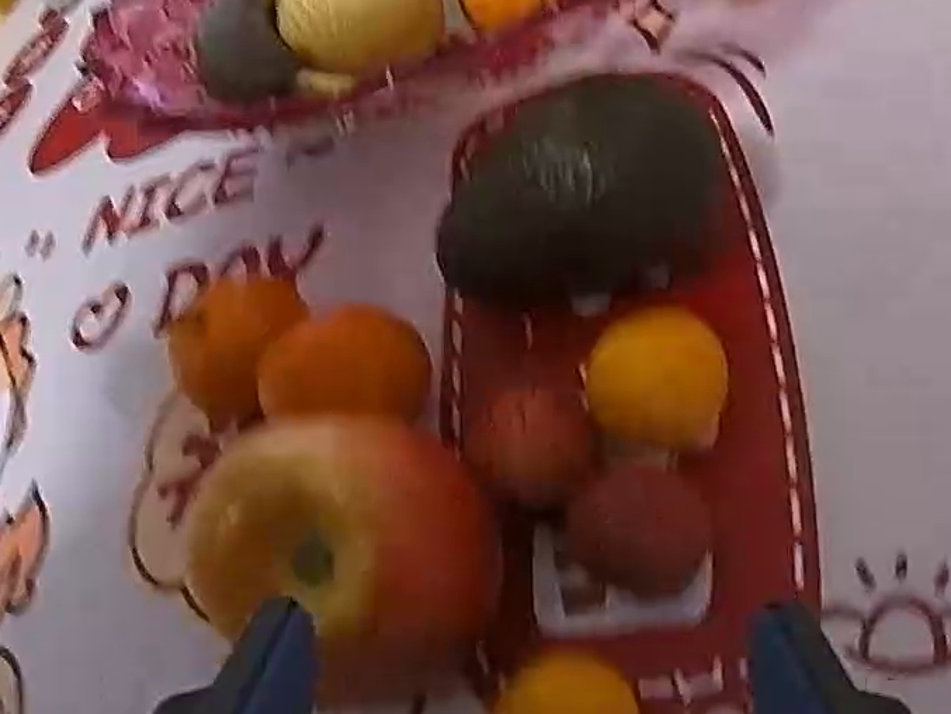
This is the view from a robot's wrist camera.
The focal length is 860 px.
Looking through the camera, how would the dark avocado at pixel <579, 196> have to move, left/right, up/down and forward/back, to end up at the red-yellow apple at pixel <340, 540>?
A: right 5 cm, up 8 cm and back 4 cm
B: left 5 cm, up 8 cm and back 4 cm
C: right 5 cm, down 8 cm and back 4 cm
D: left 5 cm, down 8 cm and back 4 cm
D: left 5 cm, down 8 cm and back 4 cm
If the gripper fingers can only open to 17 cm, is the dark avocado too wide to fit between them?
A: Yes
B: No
B: No
